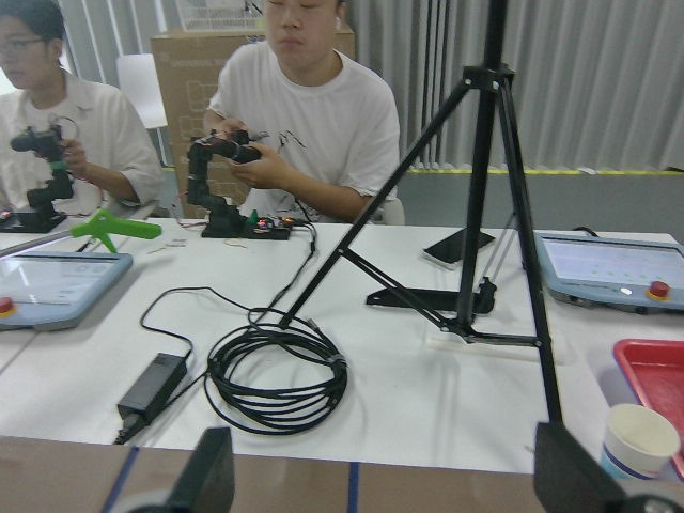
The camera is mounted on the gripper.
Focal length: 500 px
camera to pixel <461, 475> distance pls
about 50.3 centimeters
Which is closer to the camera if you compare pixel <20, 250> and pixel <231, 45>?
pixel <20, 250>
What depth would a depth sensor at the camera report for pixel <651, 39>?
about 290.4 centimeters
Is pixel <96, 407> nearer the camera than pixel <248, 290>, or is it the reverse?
pixel <96, 407>
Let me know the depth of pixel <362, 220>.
about 69.6 centimeters
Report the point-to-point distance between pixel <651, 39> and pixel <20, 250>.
about 336.7 centimeters
